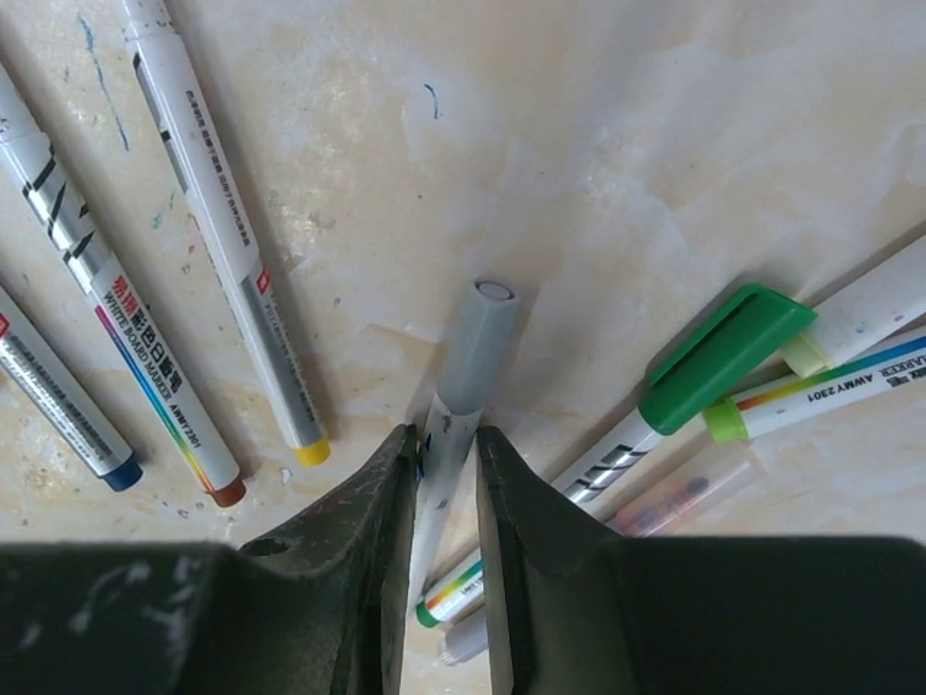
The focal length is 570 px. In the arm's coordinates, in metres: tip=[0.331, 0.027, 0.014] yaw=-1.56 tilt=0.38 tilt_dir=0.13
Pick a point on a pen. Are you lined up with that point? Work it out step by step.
Pen: pixel (159, 57)
Where the gripper would land: (448, 429)
Gap right in the picture: about -0.052 m
Gap up in the picture: about 0.087 m
Picture right, in the arm's axes = (cos(yaw), sin(yaw)) = (cos(-1.56), sin(-1.56)) = (0.011, -1.000)
Picture up, in the arm's axes = (-sin(yaw), cos(yaw)) = (1.000, 0.011)
Move = gap right * picture right + gap up * picture up = -0.052 * (0.011, -1.000) + 0.087 * (1.000, 0.011) = (0.086, 0.053) m
Goal = tip + move = (0.331, 0.027) + (0.086, 0.053) = (0.417, 0.080) m
Length of the move = sqrt(0.086^2 + 0.053^2) = 0.101 m
Lined up (within 0.02 m)? 0.101 >= 0.02, so no
